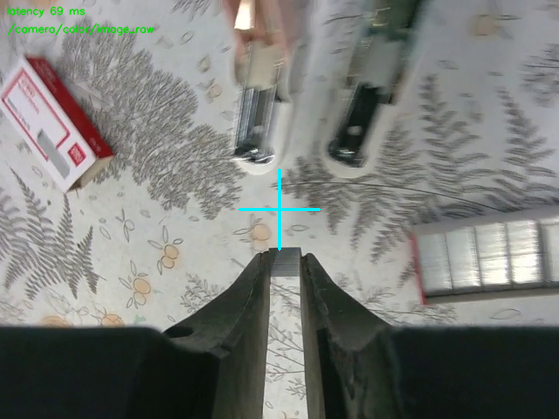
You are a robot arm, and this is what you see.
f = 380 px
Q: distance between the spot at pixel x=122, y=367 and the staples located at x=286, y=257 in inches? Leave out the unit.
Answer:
4.7
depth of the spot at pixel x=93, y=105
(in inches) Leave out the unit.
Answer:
8.6
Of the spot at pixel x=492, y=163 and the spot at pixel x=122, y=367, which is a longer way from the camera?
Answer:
spot at pixel x=492, y=163
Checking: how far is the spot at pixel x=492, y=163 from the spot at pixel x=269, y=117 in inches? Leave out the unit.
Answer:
4.0
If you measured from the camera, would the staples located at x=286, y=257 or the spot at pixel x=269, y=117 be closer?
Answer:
staples located at x=286, y=257
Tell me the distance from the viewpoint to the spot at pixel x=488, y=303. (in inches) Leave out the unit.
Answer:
7.1
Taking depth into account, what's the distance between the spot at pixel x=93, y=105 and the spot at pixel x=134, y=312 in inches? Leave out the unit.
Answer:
5.3
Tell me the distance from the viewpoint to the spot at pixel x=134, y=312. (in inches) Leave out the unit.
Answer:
10.0
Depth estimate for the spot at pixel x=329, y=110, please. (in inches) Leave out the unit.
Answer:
7.0
